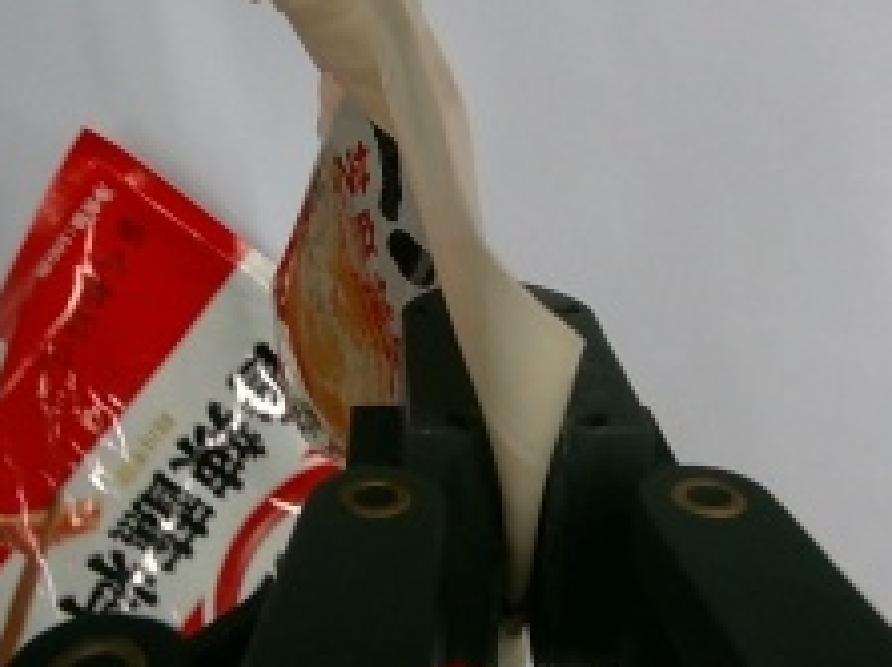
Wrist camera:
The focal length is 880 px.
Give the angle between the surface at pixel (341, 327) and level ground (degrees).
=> 69 deg
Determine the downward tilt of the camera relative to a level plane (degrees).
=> 74 deg
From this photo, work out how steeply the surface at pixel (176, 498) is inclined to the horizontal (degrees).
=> 11 deg
